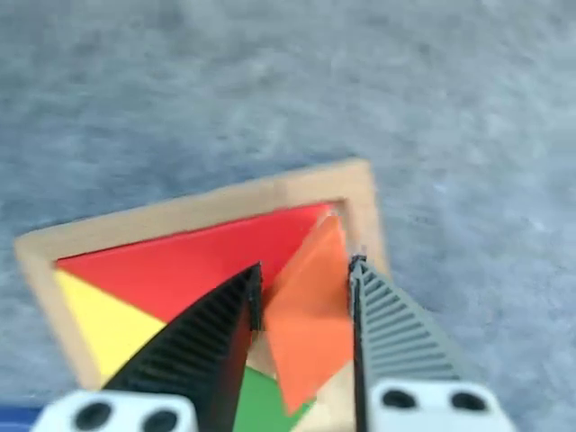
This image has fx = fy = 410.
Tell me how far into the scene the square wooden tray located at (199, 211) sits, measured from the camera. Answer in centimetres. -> 13.3 centimetres
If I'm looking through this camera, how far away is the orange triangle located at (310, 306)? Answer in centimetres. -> 13.3 centimetres
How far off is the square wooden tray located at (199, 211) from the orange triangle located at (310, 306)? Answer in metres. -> 0.048 metres
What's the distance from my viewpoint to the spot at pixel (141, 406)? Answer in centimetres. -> 7.2 centimetres
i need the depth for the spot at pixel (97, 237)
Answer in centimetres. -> 13.5 centimetres
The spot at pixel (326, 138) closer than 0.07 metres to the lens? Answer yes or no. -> No
